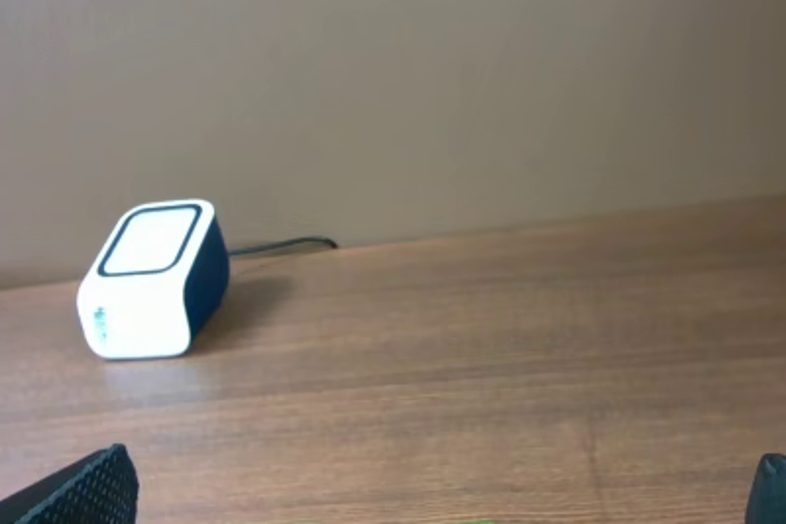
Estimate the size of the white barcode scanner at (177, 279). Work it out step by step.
True size ≈ 11.0 cm
Endpoints: (85, 279), (228, 279)
Apparent size = 228 - 85 = 143 px
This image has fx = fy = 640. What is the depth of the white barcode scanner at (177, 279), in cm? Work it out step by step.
Distance = focal length · true size / apparent size = 640 · 11.0 / 143 = 49.2 cm
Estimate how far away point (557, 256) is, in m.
0.566
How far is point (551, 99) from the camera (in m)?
0.584
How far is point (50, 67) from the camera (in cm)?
57.5
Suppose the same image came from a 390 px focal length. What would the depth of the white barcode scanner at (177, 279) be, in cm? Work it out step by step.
Distance = focal length · true size / apparent size = 390 · 11.0 / 143 = 30.0 cm
